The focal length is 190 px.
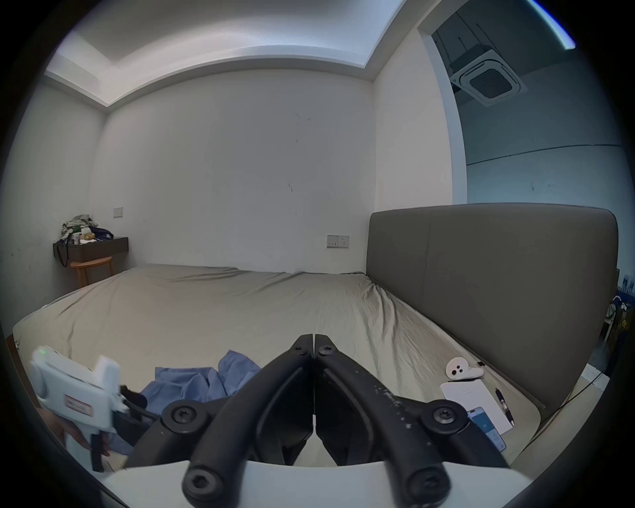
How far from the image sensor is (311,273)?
1.478 metres

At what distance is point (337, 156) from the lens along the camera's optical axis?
1367 mm

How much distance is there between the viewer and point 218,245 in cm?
135.7

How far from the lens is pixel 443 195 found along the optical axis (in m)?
0.717

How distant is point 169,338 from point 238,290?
1.718 feet

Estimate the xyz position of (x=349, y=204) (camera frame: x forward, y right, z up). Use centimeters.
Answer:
(144.0, 24.9, 39.9)

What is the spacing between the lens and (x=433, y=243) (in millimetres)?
706

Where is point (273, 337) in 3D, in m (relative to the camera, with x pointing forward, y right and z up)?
(0.590, -0.150, -0.283)

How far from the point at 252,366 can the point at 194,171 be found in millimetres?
1517

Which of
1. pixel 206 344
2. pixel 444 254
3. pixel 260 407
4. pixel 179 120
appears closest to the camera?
pixel 260 407

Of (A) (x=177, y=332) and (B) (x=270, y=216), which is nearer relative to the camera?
(A) (x=177, y=332)

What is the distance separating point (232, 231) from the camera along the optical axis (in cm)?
135.8

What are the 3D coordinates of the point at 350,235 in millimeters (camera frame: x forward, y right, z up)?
(1482, 259, 149)

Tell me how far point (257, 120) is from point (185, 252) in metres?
1.249

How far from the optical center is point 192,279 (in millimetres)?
1056

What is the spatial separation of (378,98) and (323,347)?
1.914 metres

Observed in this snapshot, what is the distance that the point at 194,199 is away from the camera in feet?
4.165

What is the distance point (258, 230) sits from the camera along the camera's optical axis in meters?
1.384

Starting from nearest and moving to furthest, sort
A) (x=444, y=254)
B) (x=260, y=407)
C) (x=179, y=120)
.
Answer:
(x=260, y=407)
(x=444, y=254)
(x=179, y=120)

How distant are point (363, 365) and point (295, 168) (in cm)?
135.0

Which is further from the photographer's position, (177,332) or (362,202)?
(362,202)

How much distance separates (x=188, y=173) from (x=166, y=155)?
0.341 meters

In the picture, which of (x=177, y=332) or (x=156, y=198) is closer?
(x=177, y=332)
